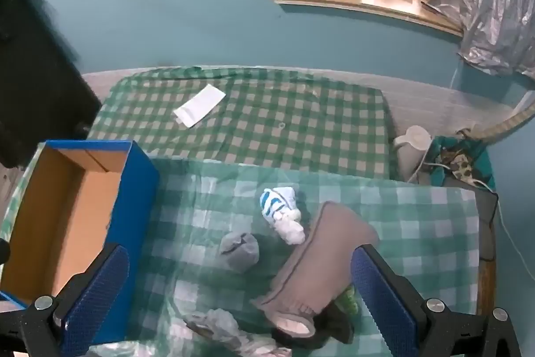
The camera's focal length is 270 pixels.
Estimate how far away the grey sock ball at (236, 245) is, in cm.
37.8
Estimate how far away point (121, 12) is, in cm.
82.1
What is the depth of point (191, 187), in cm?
46.2
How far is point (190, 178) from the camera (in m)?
0.47
